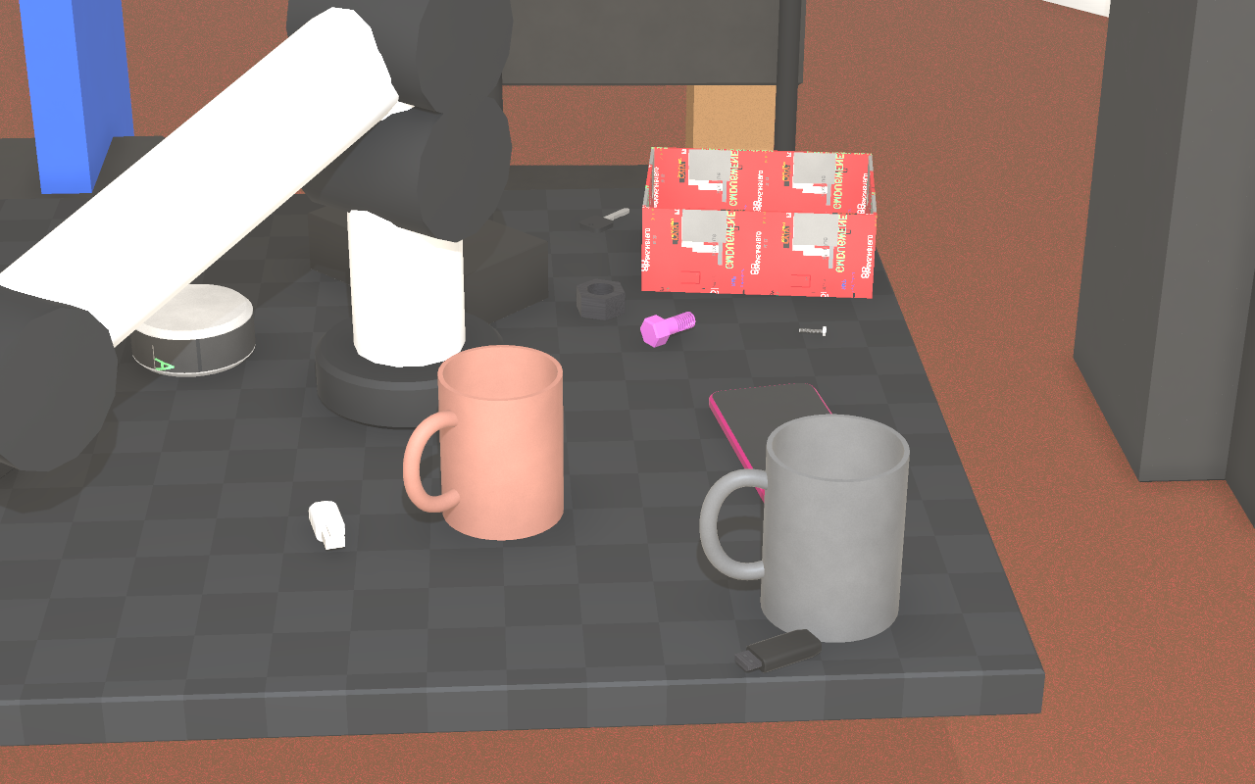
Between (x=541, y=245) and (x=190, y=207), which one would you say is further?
(x=541, y=245)

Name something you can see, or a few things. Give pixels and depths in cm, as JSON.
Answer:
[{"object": "can", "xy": [196, 332], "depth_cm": 156.9}]

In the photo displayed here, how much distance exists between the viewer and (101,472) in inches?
57.63

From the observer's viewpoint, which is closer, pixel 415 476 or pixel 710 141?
pixel 415 476

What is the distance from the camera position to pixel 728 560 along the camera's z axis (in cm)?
131.0

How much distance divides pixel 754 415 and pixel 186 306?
0.405 meters

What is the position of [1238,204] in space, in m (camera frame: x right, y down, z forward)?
(0.803, -0.247, 3.037)

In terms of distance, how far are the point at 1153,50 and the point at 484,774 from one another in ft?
4.382

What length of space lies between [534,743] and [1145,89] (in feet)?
4.085

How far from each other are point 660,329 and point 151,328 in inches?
13.80

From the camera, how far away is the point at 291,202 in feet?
6.114

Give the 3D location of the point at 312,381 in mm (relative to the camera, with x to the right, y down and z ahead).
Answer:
(-215, -7, 1579)

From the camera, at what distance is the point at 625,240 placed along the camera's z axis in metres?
1.799

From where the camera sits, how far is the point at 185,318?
5.201 feet

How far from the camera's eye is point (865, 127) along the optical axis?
446.6 centimetres

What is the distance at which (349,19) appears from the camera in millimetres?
1411

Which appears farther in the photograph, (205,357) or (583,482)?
(205,357)

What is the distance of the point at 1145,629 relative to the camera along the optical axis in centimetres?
289.1
